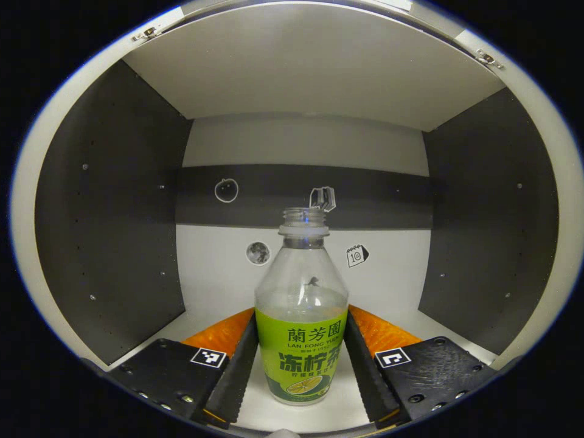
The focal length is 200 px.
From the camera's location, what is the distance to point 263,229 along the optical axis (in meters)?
0.298

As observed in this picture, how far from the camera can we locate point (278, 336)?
9.5 centimetres

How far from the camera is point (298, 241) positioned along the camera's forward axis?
110 mm

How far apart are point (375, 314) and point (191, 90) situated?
0.538 meters

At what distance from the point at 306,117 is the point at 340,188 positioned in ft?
0.532

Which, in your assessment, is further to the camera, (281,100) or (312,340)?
(281,100)

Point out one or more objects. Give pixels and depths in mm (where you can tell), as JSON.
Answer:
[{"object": "uncapped bottle", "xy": [302, 316], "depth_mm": 93}, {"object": "cabinet", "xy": [303, 61]}]

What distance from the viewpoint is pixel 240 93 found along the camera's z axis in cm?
23.6

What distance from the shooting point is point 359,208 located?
303mm

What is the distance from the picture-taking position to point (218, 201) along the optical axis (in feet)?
0.974

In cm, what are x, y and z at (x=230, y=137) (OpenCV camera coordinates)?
(-10.8, -16.1, 30.0)

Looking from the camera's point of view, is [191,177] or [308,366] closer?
[308,366]

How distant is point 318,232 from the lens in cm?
10.9

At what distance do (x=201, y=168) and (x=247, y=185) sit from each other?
0.093 m

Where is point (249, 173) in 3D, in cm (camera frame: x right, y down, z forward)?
(-6.9, -8.2, 29.9)

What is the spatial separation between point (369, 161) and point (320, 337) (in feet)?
1.019

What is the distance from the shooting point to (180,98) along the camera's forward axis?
0.219m

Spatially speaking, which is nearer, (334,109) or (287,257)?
(287,257)
